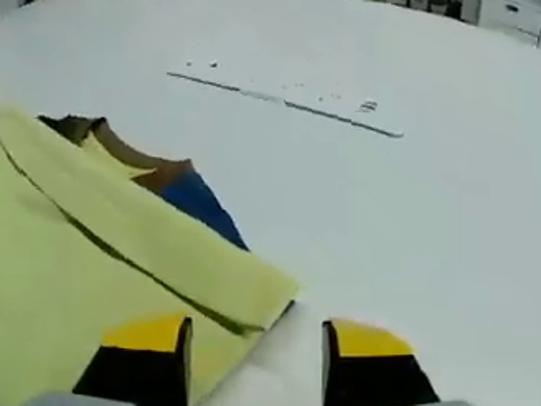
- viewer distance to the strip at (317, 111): 0.325 m
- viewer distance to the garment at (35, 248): 0.193 m
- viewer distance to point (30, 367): 0.136 m
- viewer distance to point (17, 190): 0.232 m
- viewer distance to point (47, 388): 0.129 m
